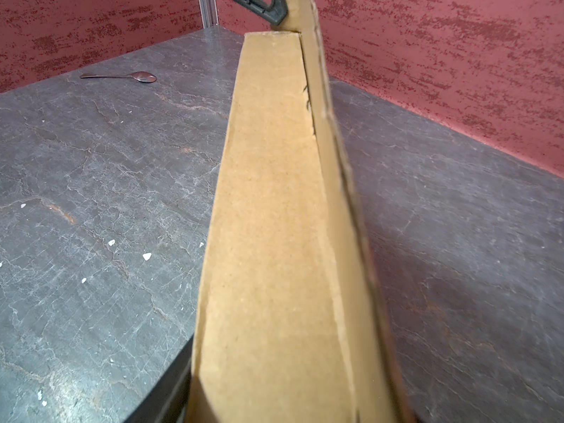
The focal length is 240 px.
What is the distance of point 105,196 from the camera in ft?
0.987

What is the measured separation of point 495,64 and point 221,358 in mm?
495

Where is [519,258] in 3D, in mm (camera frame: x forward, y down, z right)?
(280, 48, 261)

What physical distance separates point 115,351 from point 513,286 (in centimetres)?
39.2

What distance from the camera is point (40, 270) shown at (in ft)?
0.789

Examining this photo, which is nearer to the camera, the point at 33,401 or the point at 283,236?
the point at 283,236

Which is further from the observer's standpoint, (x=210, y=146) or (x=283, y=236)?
(x=210, y=146)

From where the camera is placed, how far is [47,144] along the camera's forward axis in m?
0.353

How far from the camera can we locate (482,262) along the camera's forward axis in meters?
0.275

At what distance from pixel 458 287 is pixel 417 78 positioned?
34.8cm

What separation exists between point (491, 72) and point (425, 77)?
0.289ft

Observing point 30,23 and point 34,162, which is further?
point 30,23

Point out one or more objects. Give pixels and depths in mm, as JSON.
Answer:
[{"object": "spoon", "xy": [121, 76], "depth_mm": 477}]

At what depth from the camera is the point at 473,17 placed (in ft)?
1.126

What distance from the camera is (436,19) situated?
1.215 feet

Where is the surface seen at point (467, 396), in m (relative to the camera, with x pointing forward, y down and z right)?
(0.205, 0.140, 0.149)

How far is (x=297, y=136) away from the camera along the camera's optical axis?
0.123 meters

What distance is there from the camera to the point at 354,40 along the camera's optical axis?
0.468m
